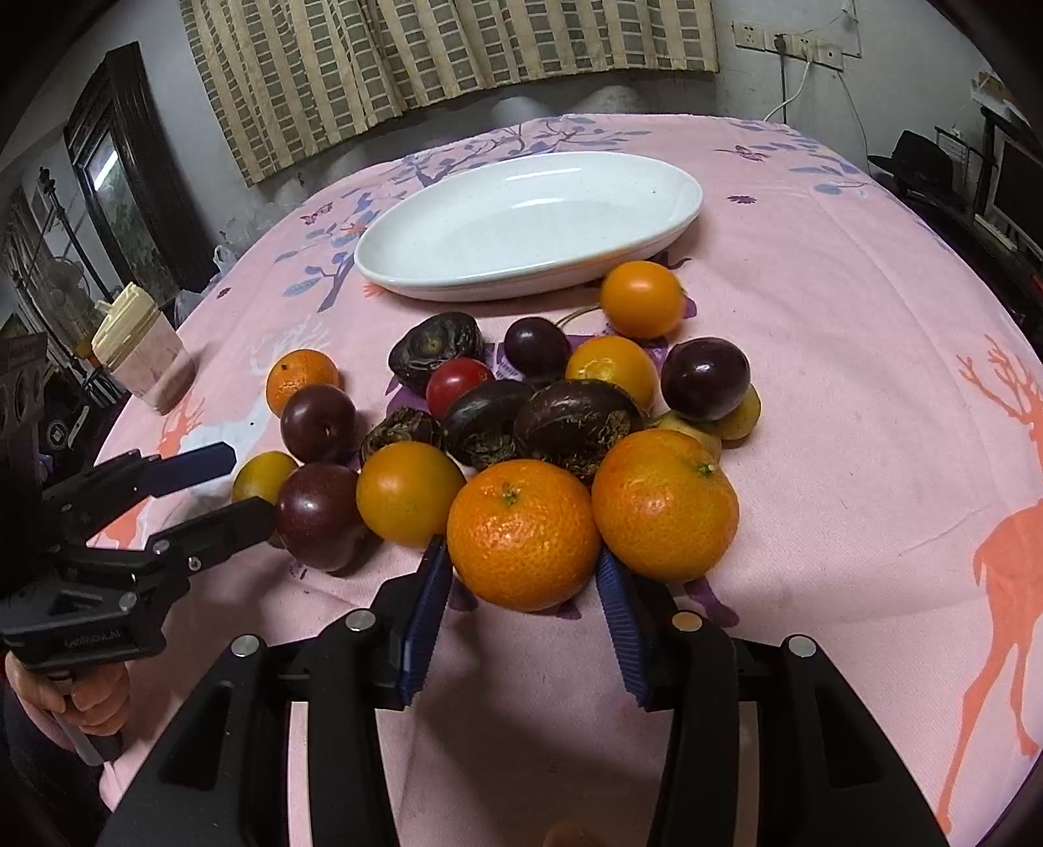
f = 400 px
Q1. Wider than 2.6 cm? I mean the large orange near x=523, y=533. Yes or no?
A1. yes

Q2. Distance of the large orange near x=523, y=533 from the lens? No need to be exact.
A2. Estimated at 4 in.

